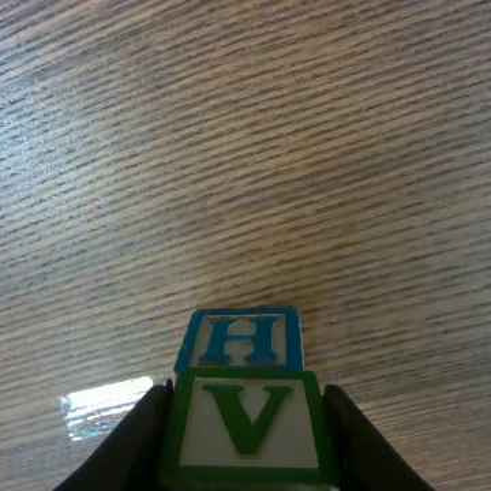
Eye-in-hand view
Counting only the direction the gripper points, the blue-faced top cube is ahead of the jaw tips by 18 millimetres.
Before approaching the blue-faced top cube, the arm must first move 2 millimetres to the left and 5 millimetres up.
